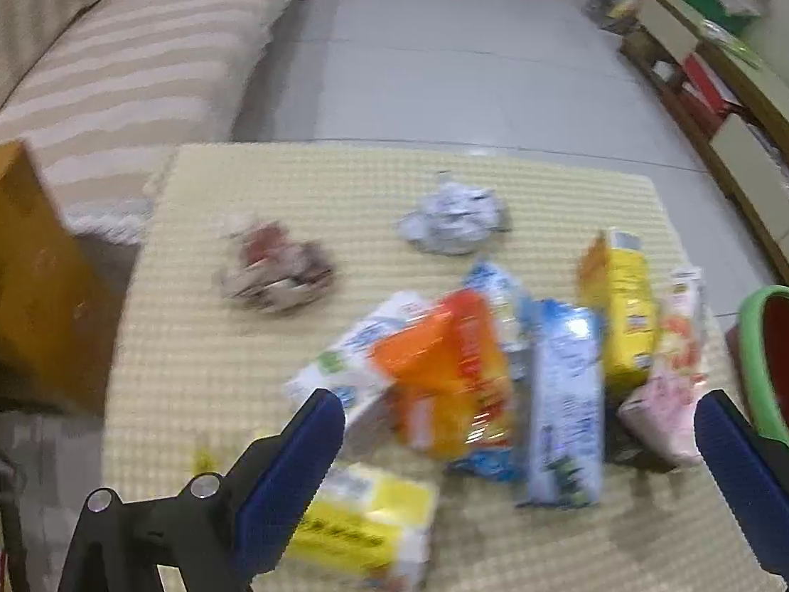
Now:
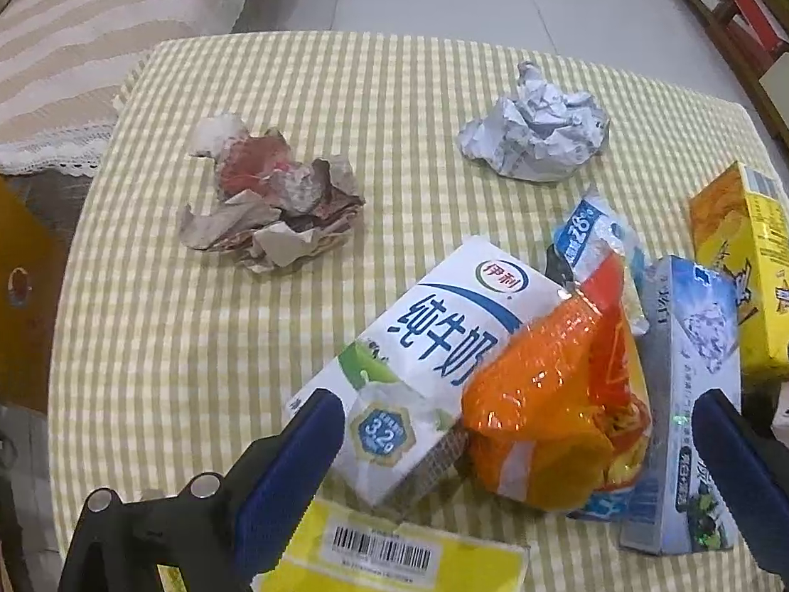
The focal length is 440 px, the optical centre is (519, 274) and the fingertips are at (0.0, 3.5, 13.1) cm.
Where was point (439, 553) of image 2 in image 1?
[377, 484]
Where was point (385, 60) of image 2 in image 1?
[354, 167]
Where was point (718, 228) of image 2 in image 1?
[594, 278]
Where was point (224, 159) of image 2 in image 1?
[248, 240]
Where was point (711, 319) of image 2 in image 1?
[574, 341]
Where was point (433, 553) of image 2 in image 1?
[372, 483]
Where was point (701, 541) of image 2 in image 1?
[569, 495]
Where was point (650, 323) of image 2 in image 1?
[529, 344]
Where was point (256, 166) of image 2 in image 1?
[268, 244]
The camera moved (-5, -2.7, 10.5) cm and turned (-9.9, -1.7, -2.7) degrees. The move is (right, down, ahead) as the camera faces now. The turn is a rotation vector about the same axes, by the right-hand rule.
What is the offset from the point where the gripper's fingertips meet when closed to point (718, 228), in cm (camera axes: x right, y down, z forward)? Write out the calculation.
Same point in image 1: (594, 278)
Lens distortion: too large to triangulate
Depth ≈ 25.6 cm
Right of the camera ≈ 12.5 cm
Down from the camera ≈ -2.9 cm
Offset = (right, down, depth) − fingertips = (12.5, -2.9, 25.6) − (0.0, 3.5, 13.1) = (12.5, -6.4, 12.5) cm
Would the fingertips close on that exact spot? no
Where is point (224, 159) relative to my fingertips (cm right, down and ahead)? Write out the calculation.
Same point in image 1: (248, 240)
Lens distortion: significant, but it mostly cancels in the depth
With the camera's turn undone = (248, 240) rotated by (9.9, 1.7, 2.7) degrees = (261, 150)
Parallax in x = 261 − 224 = 37 px
Pixels from centre = 261 − 519 = -258 px
Depth = (focal length × move right − pixels from centre × move ahead) ÷ parallax = (440 × (-5) − (-258) × 10.5) ÷ 37 = (-2200 − (-2709)) ÷ 37 = 509 ÷ 37 = 13.8 cm
Right of the camera ≈ -11.5 cm
Down from the camera ≈ -4.4 cm
Offset = (right, down, depth) − fingertips = (-11.5, -4.4, 13.8) − (0.0, 3.5, 13.1) = (-11.5, -7.9, 0.7) cm
Would the fingertips close on that exact spot? no
